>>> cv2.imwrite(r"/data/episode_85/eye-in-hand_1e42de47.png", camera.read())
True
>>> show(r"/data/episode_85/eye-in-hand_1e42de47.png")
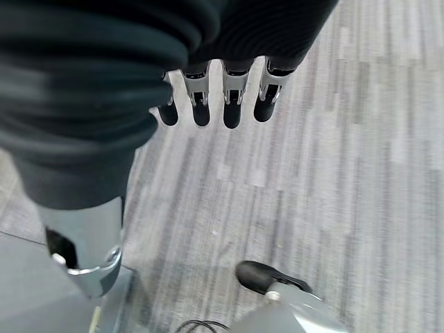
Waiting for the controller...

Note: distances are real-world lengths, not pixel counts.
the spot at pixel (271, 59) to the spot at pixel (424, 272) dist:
0.703 metres.
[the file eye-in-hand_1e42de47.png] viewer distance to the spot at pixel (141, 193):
0.630 metres.
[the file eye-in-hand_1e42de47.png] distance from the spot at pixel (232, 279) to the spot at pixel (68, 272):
0.540 metres.
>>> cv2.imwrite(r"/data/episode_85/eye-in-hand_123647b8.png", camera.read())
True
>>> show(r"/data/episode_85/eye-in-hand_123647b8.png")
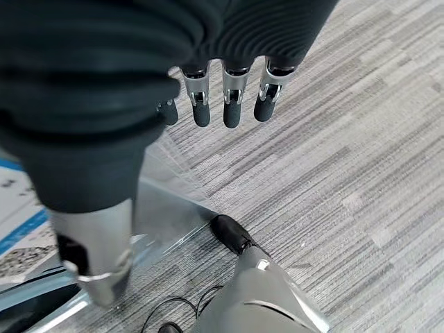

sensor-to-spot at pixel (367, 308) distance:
0.524 metres.
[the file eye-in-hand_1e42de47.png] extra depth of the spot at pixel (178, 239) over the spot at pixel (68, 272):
0.514 metres.
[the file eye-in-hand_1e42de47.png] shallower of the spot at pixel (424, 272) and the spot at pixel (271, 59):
The spot at pixel (271, 59).
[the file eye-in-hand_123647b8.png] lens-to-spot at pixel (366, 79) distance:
0.635 metres.
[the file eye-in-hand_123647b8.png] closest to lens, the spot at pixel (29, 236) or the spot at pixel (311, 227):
The spot at pixel (29, 236).
